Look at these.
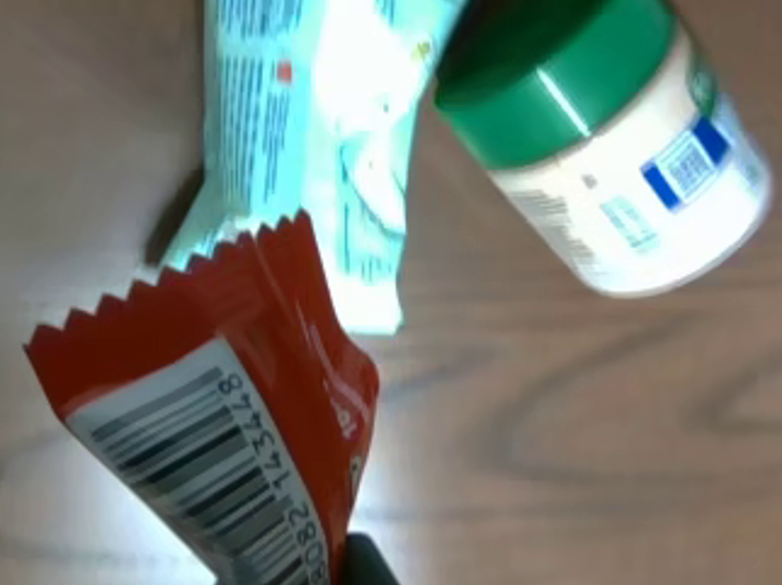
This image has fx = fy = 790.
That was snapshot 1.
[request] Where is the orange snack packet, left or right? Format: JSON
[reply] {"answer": "left"}
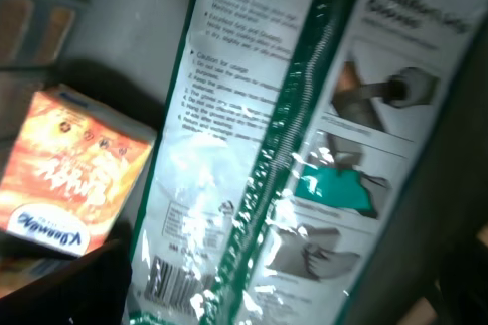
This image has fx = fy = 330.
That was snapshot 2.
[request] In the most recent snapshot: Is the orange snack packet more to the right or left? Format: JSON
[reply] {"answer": "left"}
